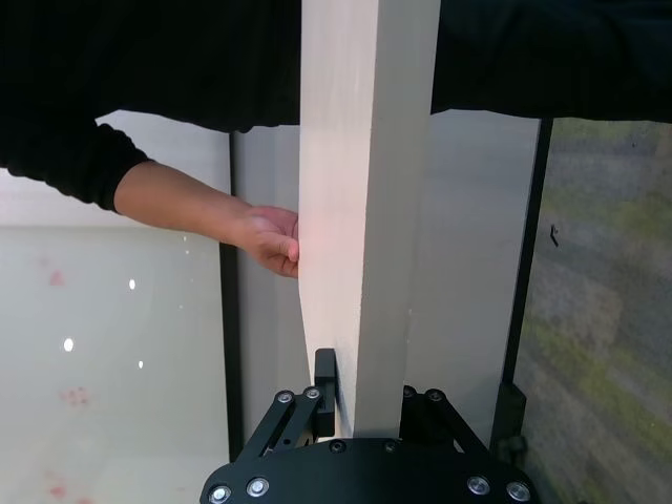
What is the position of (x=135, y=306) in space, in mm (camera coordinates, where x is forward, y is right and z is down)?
(1319, -628, 160)

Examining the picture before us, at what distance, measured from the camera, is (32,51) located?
0.504 m

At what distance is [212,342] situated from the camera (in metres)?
1.383

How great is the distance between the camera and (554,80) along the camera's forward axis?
0.567m

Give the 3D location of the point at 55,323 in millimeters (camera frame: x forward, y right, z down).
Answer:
(1304, -882, 216)

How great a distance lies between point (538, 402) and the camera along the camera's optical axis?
1.325 metres

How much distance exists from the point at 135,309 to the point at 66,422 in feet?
1.638

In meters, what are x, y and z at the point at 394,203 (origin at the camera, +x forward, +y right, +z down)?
(0.120, 0.018, -0.015)

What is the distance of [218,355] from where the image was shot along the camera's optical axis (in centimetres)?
139.7

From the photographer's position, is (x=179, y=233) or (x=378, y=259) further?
(x=179, y=233)

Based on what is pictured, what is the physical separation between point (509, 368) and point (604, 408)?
0.450 metres

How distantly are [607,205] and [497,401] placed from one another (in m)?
0.847

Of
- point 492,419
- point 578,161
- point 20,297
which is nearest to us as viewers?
point 578,161

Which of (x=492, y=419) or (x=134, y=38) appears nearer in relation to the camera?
(x=134, y=38)

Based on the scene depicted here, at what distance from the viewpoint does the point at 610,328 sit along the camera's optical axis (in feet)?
3.370

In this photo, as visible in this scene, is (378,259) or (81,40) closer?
(378,259)

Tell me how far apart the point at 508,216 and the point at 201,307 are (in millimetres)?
1081

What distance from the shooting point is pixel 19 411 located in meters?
1.375

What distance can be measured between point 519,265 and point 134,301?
4.253 ft

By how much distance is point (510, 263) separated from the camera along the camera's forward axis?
4.793 feet

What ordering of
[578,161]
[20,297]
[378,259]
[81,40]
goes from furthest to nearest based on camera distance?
[20,297], [578,161], [81,40], [378,259]

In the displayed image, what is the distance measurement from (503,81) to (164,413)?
143.8 cm

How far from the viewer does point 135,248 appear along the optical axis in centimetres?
126.6
